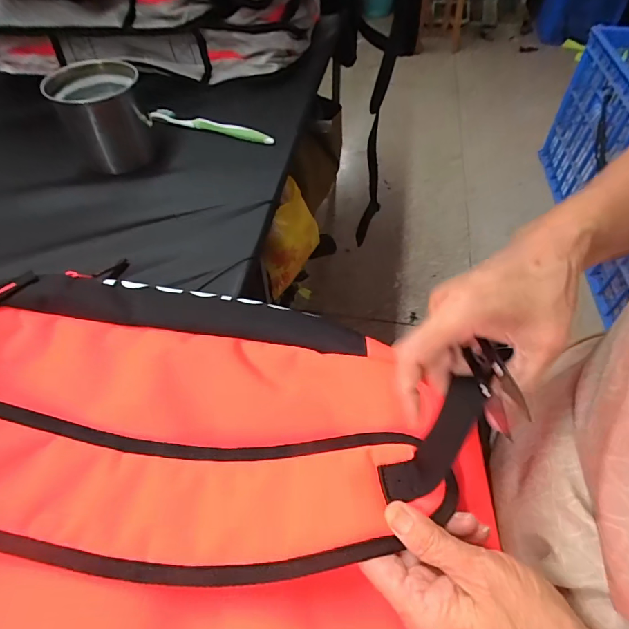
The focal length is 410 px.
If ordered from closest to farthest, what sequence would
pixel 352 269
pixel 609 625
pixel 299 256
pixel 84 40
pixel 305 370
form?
1. pixel 609 625
2. pixel 305 370
3. pixel 84 40
4. pixel 299 256
5. pixel 352 269

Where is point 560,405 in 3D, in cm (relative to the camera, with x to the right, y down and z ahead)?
(17.8, 6.6, 29.5)

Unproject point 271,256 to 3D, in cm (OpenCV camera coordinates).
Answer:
(-8.0, -10.7, 75.8)

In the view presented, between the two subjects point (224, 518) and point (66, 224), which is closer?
point (224, 518)

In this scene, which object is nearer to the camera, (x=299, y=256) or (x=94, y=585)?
(x=94, y=585)

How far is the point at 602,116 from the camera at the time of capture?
1409mm

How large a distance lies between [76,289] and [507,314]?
33.2 centimetres

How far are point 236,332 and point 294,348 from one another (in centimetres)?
5.1

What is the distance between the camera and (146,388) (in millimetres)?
307

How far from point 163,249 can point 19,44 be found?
503mm

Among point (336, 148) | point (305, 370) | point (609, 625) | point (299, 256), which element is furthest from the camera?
point (336, 148)

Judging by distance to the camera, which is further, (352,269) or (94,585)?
(352,269)

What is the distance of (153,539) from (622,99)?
5.704 ft

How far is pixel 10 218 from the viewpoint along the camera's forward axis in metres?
0.470

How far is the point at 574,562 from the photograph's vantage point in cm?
23.2

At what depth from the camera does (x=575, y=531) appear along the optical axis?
0.778 ft

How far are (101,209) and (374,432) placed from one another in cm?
39.8

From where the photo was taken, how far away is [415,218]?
158.6 cm

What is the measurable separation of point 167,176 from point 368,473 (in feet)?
1.370

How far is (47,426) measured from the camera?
0.273 m

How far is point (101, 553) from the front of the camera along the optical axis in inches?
9.51

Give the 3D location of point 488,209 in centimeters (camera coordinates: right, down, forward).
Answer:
(70.4, -42.4, 165.2)

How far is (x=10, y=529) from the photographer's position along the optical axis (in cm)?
24.2
